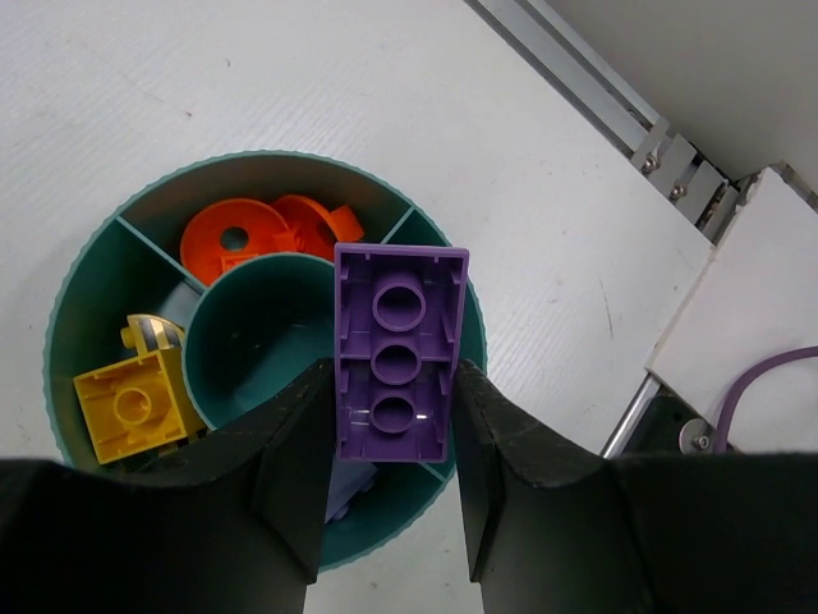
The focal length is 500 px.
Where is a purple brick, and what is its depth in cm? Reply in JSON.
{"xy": [399, 293], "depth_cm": 13.7}
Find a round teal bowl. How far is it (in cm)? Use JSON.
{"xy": [129, 271], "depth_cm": 19.1}
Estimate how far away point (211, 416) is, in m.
0.17
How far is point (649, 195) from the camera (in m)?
0.34
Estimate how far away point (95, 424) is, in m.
0.17
